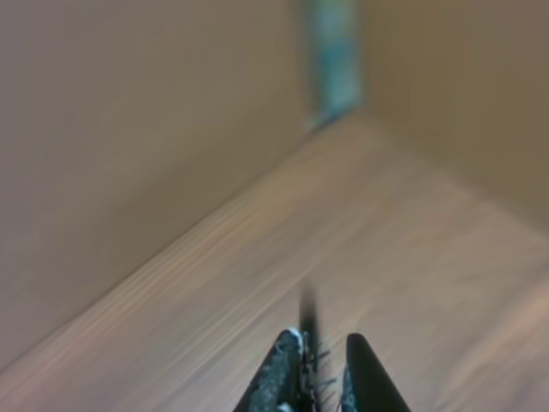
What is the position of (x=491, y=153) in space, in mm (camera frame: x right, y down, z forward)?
(266, -64, 507)

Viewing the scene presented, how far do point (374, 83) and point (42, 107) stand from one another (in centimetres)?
40.3

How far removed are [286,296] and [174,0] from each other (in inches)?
13.66

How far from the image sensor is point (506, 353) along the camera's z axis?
441mm

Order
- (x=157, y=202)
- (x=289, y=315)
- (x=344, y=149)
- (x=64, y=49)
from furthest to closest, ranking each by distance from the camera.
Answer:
1. (x=344, y=149)
2. (x=157, y=202)
3. (x=289, y=315)
4. (x=64, y=49)

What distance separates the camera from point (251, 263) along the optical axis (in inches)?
22.89

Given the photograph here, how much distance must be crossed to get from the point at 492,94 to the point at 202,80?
32.6cm

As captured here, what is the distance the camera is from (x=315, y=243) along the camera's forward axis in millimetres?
576

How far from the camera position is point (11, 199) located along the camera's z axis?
0.456 meters

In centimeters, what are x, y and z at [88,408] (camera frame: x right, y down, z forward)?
(-20.2, 22.4, 52.1)

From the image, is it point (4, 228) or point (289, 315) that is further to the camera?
point (289, 315)

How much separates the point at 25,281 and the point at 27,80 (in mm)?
227

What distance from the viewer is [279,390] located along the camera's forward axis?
0.069m

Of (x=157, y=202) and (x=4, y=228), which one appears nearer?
(x=4, y=228)

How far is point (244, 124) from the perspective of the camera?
0.592 m

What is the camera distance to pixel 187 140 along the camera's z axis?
0.549 metres

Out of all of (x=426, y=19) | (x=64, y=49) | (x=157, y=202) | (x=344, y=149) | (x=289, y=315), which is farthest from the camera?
(x=344, y=149)

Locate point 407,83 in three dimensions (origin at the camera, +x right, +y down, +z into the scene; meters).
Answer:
(0.174, -0.160, 0.553)

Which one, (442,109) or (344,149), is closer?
(442,109)

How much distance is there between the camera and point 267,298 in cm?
54.6

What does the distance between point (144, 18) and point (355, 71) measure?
1.015 ft

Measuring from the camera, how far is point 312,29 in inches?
22.66

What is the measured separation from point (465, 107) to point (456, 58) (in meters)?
0.063
